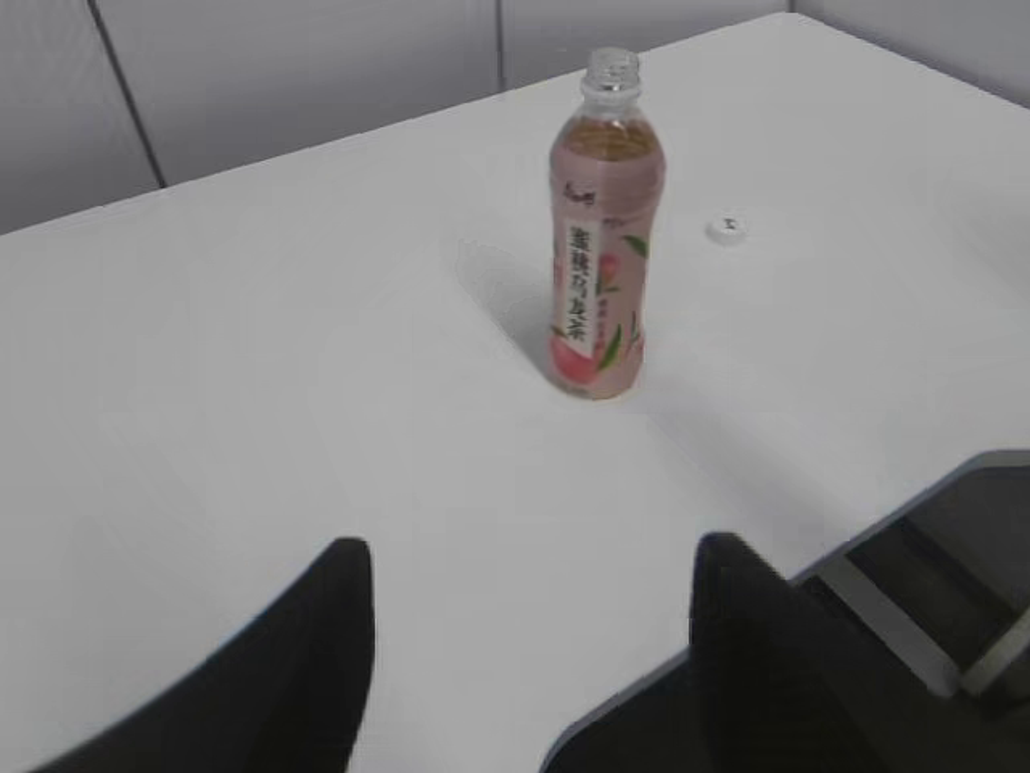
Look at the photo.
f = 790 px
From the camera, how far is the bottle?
0.395 m
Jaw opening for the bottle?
0.052 m
